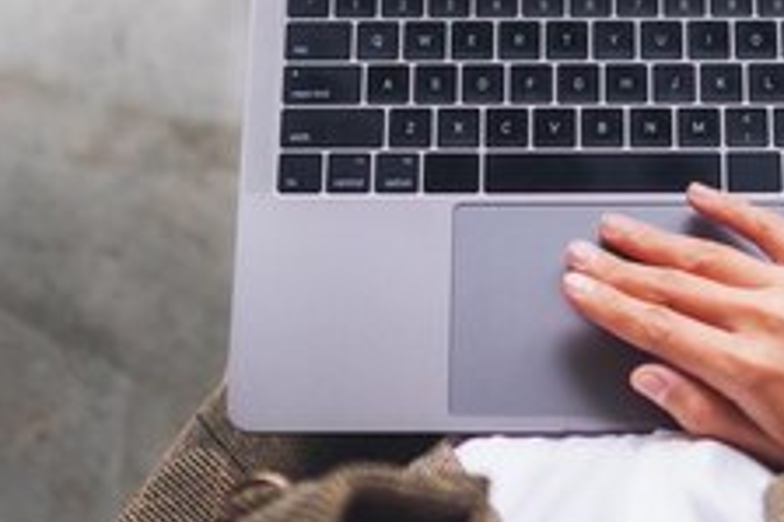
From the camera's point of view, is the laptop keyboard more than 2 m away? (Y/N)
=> N.
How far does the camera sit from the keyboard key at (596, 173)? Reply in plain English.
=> Looks like 0.845 m.
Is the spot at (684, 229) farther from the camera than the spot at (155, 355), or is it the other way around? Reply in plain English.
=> The spot at (155, 355) lies farther out.
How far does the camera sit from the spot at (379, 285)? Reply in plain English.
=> Looks like 0.828 m.
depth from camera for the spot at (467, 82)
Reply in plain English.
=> I'd estimate 0.857 m.
